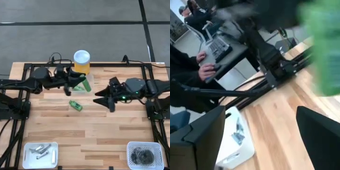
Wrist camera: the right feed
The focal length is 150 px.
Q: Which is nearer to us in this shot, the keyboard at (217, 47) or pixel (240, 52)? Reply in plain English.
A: When the keyboard at (217, 47) and pixel (240, 52) are compared by distance to the camera, the closer is pixel (240, 52).
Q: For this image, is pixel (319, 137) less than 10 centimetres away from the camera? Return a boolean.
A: true
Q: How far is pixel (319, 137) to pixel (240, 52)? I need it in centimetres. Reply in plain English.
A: Pixel (240, 52) lies at a distance from pixel (319, 137) of about 94.3 centimetres.
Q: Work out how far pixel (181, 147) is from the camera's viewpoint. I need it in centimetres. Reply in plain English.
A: Looking through the camera, pixel (181, 147) is about 5.2 centimetres away.
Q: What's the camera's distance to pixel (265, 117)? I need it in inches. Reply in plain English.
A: Measured from the camera, pixel (265, 117) is 23.4 inches away.
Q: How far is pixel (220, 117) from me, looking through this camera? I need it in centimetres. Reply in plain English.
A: Seen from the camera, pixel (220, 117) lies at a depth of 9.1 centimetres.
